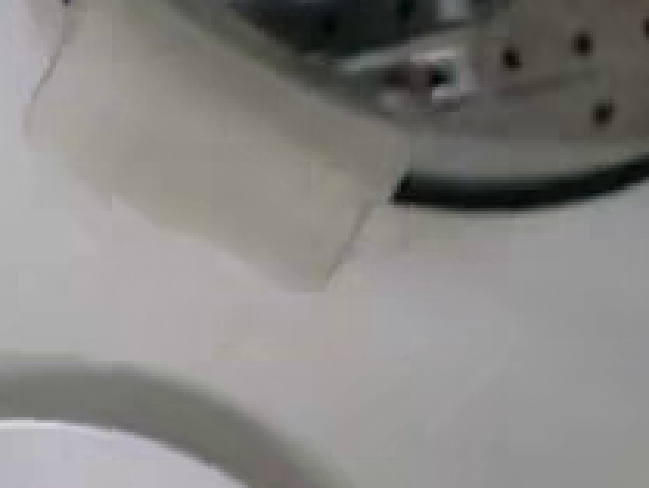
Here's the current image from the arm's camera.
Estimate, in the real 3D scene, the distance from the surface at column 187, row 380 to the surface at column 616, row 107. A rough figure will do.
~8 inches.
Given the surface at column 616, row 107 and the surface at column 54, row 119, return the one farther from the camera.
The surface at column 616, row 107.
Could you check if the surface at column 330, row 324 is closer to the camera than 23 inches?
Yep.
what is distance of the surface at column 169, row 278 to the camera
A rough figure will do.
~17 inches.
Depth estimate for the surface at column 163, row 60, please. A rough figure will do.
~9 inches.
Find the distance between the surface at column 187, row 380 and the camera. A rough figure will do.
~17 inches.
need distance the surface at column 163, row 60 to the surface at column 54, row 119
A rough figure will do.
~1 inch.
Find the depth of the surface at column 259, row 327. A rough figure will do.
~17 inches.
